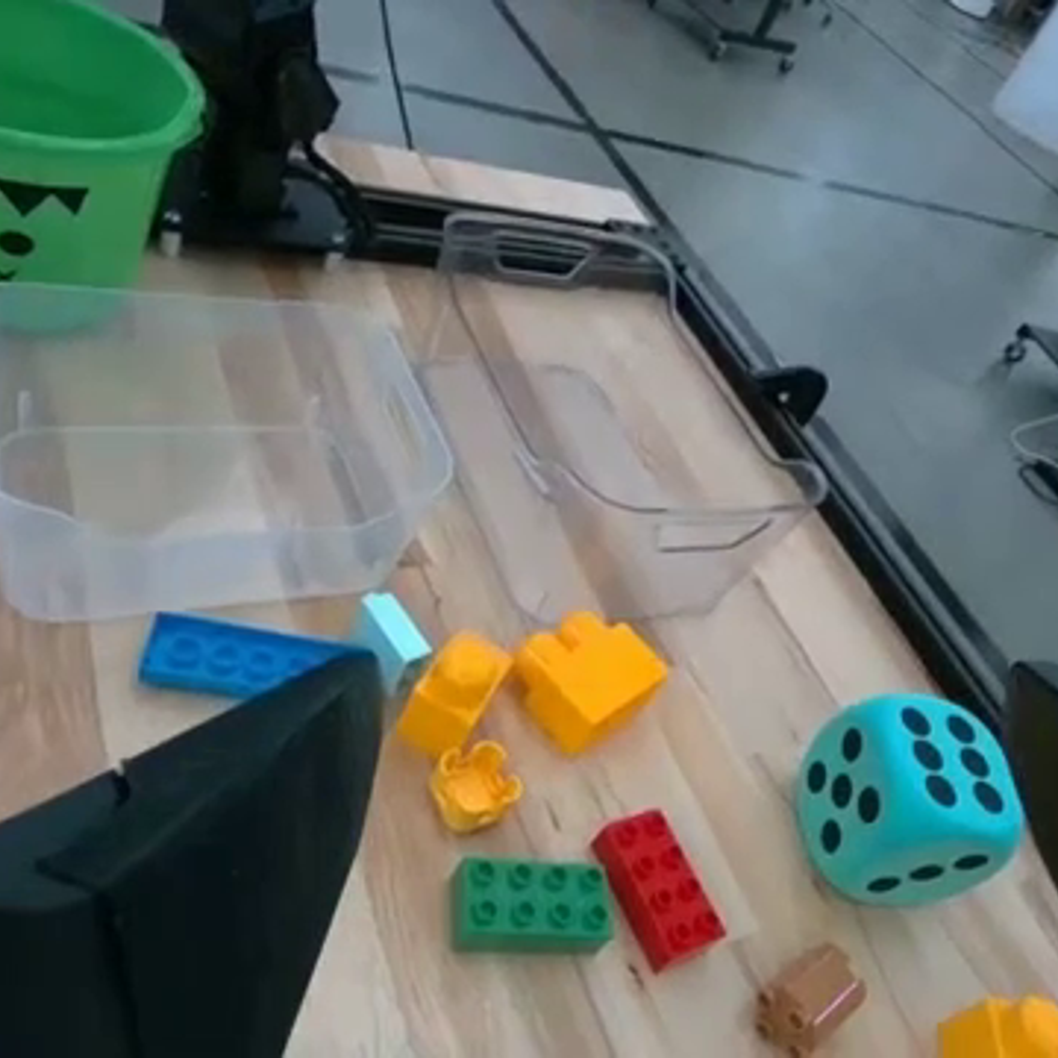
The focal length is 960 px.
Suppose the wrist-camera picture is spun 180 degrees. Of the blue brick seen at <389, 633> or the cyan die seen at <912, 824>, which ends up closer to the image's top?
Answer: the cyan die
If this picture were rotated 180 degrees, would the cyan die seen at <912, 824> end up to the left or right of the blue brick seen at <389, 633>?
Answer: left
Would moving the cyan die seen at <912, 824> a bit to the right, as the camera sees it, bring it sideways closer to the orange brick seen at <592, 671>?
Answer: no
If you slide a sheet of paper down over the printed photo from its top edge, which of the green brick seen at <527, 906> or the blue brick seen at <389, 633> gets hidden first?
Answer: the blue brick
